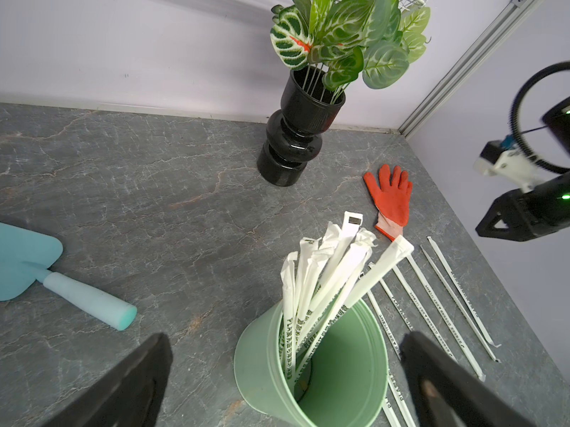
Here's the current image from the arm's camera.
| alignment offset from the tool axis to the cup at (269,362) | 0.9 centimeters left, 9.7 centimeters down |
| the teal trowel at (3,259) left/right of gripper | Left |
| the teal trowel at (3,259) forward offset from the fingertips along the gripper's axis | 15.3 centimeters |
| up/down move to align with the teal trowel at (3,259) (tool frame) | 7.7 centimeters down |
